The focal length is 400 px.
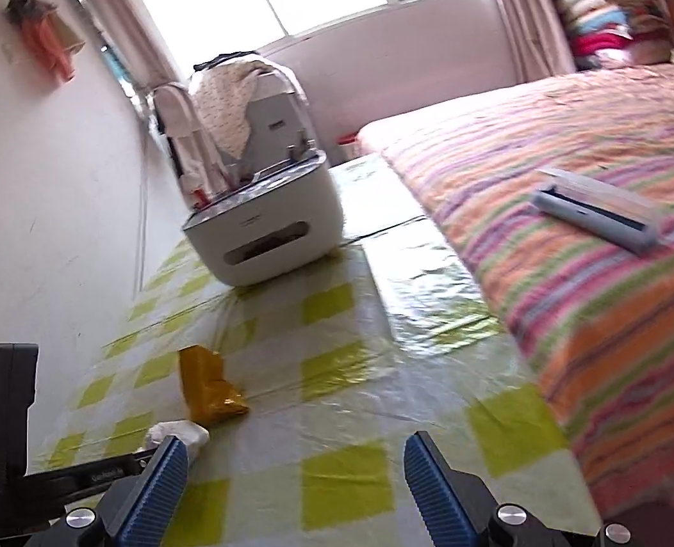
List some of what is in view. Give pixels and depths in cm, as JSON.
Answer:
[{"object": "flat grey box", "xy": [598, 207], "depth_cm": 32.5}, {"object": "bed", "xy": [617, 261], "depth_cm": 27.9}]

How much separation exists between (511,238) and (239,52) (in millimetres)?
2134

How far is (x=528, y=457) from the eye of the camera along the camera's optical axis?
0.598 ft

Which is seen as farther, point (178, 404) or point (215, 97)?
point (215, 97)

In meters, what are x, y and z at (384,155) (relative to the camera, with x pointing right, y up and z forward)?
(0.120, 0.296, 0.952)

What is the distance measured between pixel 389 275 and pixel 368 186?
0.351 m

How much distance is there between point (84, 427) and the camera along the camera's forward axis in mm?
376

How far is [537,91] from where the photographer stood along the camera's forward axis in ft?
3.438

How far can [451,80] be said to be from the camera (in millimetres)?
2428

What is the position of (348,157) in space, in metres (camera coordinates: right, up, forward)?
(0.086, 0.752, 2.461)

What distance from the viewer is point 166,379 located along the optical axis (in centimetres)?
40.2

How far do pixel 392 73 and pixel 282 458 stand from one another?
2.666 meters

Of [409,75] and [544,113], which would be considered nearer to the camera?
[544,113]

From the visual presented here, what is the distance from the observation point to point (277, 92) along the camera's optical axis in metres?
1.928

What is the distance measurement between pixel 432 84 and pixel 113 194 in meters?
2.180

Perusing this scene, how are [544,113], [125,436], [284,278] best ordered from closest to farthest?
[125,436]
[284,278]
[544,113]

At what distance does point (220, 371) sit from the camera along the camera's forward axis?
1.077 feet

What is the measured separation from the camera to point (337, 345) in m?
0.341
